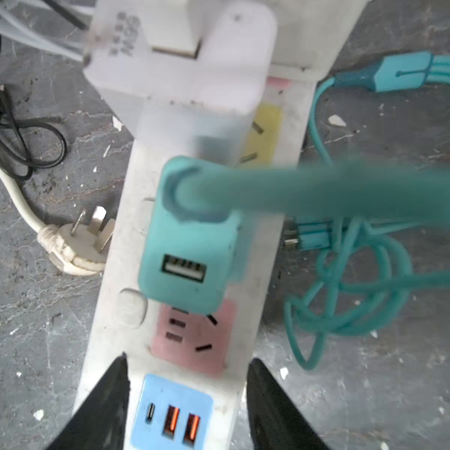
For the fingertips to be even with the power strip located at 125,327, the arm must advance 1.0 in.
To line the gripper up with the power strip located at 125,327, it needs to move 1.3 in left.
